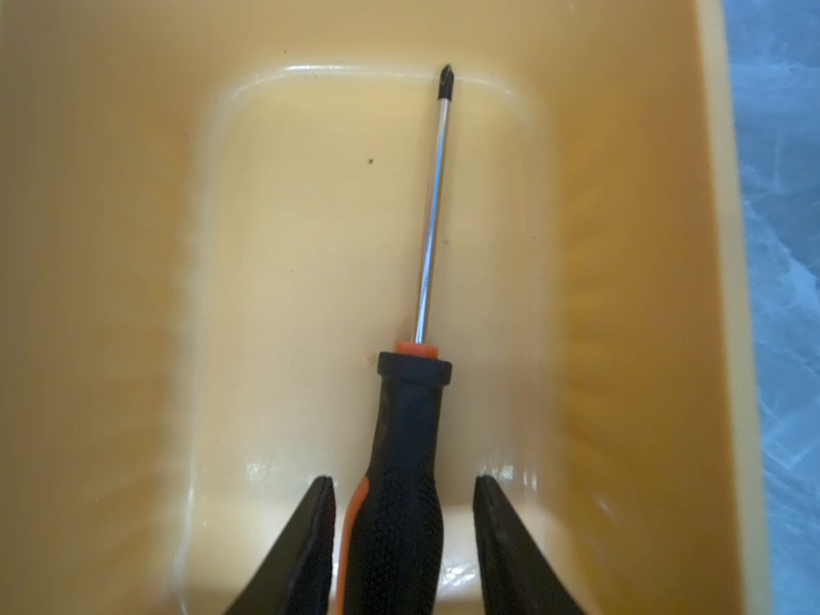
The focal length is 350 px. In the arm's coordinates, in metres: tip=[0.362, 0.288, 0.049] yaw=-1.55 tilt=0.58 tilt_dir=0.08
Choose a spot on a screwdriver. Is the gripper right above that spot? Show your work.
Screwdriver: at (393, 519)
Going straight down, the gripper lands at: (409, 493)
Offset right in the picture ≈ -0.004 m
Offset up in the picture ≈ -0.006 m
Picture right, in the arm's axes = (cos(yaw), sin(yaw)) = (cos(-1.55), sin(-1.55)) = (0.021, -1.000)
Picture up, in the arm's axes = (-sin(yaw), cos(yaw)) = (1.000, 0.021)
Move = offset right × picture right + offset up × picture up = -0.004 × (0.021, -1.000) + (-0.006) × (1.000, 0.021) = (-0.006, 0.004) m
Goal = tip + move = (0.362, 0.288) + (-0.006, 0.004) = (0.356, 0.292) m
Length of the move = √((-0.006)² + 0.004²) = 0.007 m
Lined up (within 0.02 m)? 0.007 < 0.02, so yes
